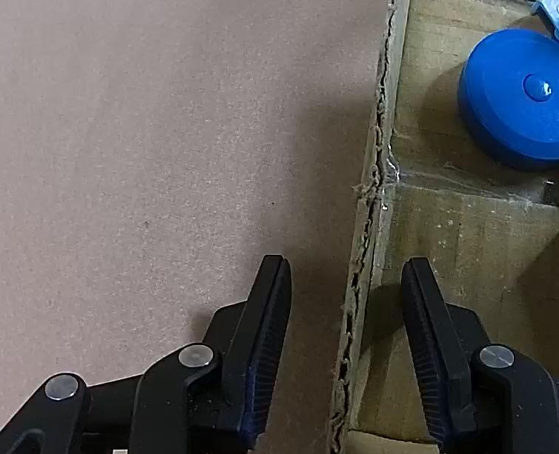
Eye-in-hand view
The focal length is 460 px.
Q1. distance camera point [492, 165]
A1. 13.3 cm

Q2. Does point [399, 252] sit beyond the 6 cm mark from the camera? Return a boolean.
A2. true

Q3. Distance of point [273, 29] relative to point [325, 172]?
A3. 5.9 cm

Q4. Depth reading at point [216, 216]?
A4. 14.4 cm

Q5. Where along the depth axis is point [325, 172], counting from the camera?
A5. 14.3 cm

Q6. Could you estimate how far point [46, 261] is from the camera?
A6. 14.7 cm

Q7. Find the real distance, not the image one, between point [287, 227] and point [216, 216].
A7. 2.3 cm

